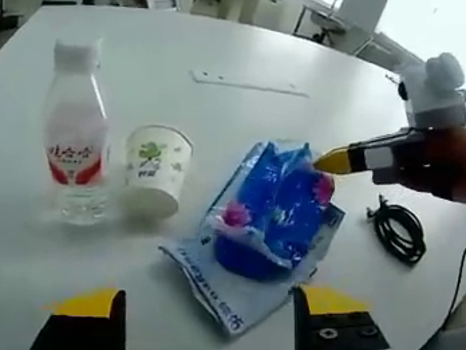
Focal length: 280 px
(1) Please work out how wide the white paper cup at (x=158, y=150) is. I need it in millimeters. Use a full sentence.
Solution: Measured across, the white paper cup at (x=158, y=150) comes to 57 mm.
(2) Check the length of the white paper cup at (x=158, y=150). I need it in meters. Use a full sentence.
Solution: Based on the photo, the length of the white paper cup at (x=158, y=150) is estimated at 0.094 m.
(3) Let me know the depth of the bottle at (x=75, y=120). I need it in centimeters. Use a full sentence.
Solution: The estimated depth of the bottle at (x=75, y=120) from the camera is 17.5 cm.
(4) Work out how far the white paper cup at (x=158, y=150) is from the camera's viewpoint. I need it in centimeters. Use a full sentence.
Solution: Looking through the camera, the white paper cup at (x=158, y=150) is about 27.1 cm away.
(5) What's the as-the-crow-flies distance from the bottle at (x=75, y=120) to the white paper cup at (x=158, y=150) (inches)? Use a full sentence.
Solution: The 3D distance between the bottle at (x=75, y=120) and the white paper cup at (x=158, y=150) comes to 4.2 in.
